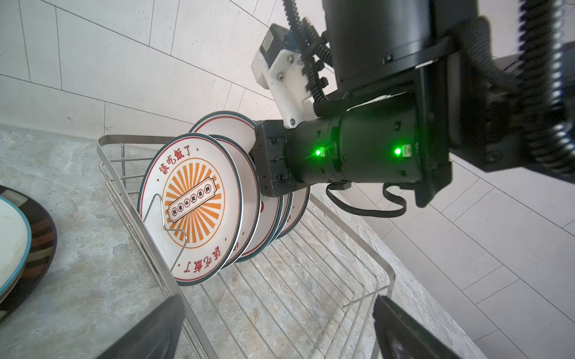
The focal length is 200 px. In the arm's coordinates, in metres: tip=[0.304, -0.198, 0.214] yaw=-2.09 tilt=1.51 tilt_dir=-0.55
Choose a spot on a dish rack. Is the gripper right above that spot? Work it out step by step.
Dish rack: pixel (288, 303)
Where the gripper would land: below the image
Error right in the image ≈ 0.121 m
Error up in the image ≈ 0.149 m
Image right, in the arm's axes = (cos(yaw), sin(yaw)) = (cos(-2.09), sin(-2.09)) = (-0.496, -0.868)
Image up, in the arm's axes = (-sin(yaw), cos(yaw)) = (0.868, -0.496)
Move = error right * image right + error up * image up = 0.121 * (-0.496, -0.868) + 0.149 * (0.868, -0.496) = (0.069, -0.179) m
Target = tip + move = (0.304, -0.198) + (0.069, -0.179) = (0.373, -0.377) m
Length of the move = sqrt(0.069^2 + (-0.179)^2) = 0.192 m
Lined up (within 0.02 m)? 0.192 >= 0.02, so no
